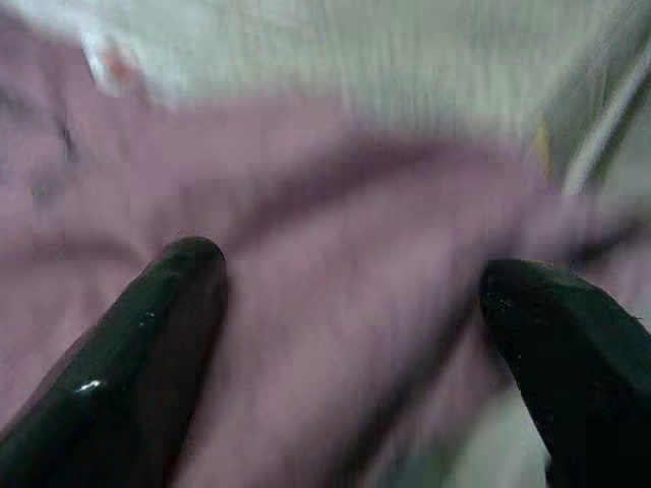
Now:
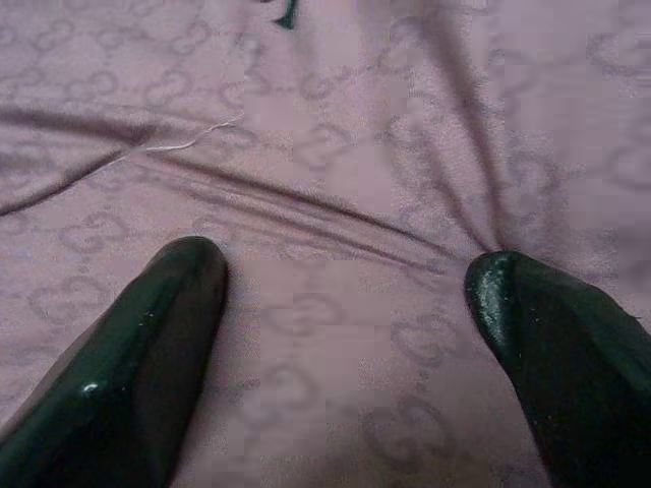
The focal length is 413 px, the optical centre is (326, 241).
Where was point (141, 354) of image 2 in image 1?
on the gripper
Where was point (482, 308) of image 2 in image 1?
moved
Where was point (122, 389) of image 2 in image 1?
on the gripper
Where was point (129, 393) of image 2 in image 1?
on the gripper
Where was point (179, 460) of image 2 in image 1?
on the gripper
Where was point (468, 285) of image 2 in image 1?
on the gripper
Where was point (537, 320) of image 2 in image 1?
on the gripper
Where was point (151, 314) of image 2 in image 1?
on the gripper
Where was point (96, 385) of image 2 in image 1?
on the gripper
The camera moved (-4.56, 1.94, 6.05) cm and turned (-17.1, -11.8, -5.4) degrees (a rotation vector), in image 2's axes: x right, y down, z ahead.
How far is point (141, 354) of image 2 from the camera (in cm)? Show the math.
Same point in image 1: it moves with the camera, so can't triangulate
Estimated depth ~ 6.1 cm
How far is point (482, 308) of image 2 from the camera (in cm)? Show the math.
Same point in image 1: it moved, so can't triangulate
Estimated depth ~ 8.9 cm
